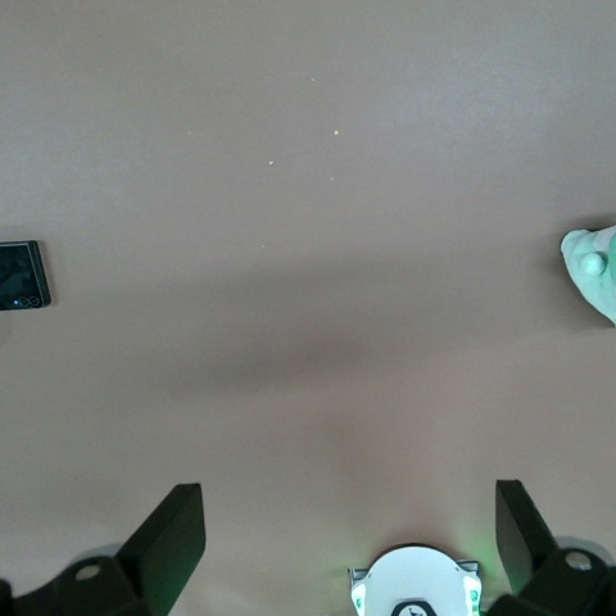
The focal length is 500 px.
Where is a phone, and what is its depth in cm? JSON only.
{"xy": [12, 276], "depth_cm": 60.1}
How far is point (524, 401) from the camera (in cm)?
63.8
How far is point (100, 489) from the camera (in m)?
0.70
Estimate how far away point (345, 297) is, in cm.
61.0
